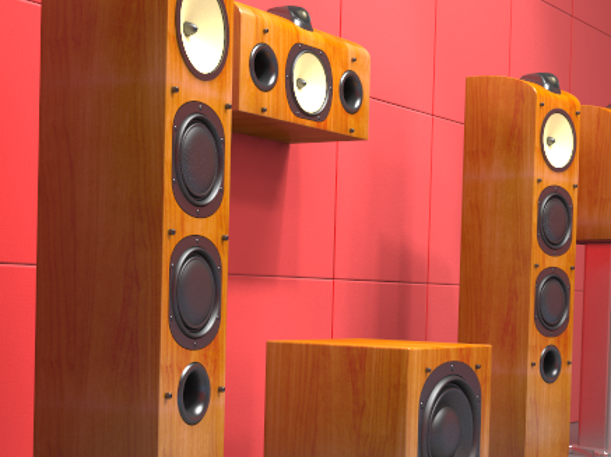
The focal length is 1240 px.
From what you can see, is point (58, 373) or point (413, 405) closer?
point (58, 373)

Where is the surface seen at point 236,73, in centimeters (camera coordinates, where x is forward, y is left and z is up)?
(260, 14, 32)

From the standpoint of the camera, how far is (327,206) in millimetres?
3261

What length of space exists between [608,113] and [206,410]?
1981 millimetres

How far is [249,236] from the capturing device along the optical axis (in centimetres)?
299

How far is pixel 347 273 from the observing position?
10.9 feet

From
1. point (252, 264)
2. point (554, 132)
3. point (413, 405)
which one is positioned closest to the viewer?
point (413, 405)

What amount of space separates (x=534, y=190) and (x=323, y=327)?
2.14 ft

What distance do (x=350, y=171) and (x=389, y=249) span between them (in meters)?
0.29

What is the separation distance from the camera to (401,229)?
3.56 m

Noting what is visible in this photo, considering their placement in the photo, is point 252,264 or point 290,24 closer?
point 290,24

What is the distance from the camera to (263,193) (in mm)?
3036

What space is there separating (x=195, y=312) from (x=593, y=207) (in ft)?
6.33

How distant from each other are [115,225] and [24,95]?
1.99 feet

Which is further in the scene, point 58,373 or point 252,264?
point 252,264

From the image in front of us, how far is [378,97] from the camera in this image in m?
3.46

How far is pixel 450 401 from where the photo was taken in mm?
2566

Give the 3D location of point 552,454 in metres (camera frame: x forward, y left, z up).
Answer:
(3.16, -0.64, -0.59)

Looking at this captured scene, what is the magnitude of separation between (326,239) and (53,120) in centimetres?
135

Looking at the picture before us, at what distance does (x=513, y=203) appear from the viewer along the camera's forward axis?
3144 millimetres

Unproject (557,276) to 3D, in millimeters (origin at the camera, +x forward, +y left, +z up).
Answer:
(3164, -649, -121)

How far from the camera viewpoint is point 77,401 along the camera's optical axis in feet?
6.40

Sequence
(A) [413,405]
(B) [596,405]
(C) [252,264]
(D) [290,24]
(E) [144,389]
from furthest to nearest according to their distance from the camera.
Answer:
(B) [596,405]
(C) [252,264]
(D) [290,24]
(A) [413,405]
(E) [144,389]
